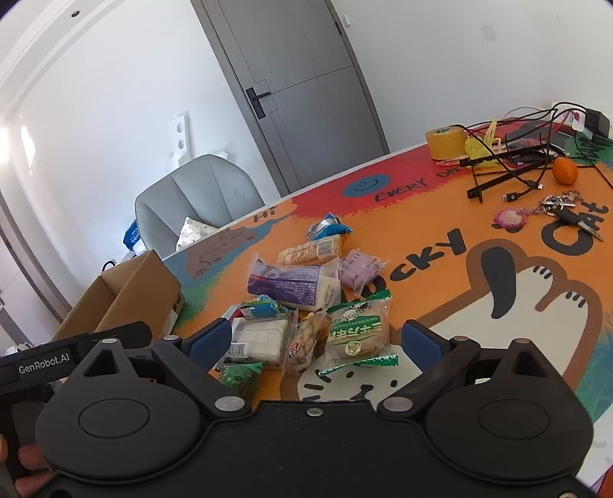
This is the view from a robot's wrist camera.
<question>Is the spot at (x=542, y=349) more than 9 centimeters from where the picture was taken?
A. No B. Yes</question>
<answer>B</answer>
